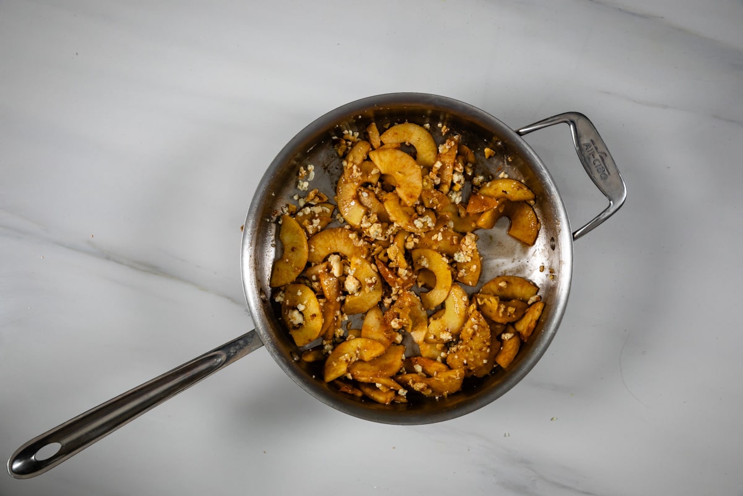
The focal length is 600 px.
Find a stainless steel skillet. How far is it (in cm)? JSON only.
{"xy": [262, 253], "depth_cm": 51.8}
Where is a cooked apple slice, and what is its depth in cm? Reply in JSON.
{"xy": [290, 253], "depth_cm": 51.4}
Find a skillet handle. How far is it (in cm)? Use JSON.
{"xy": [121, 409], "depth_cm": 43.7}
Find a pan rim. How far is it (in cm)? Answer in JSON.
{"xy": [257, 289], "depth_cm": 50.3}
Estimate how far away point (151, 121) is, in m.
0.570
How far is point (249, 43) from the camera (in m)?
0.569
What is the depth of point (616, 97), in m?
0.574
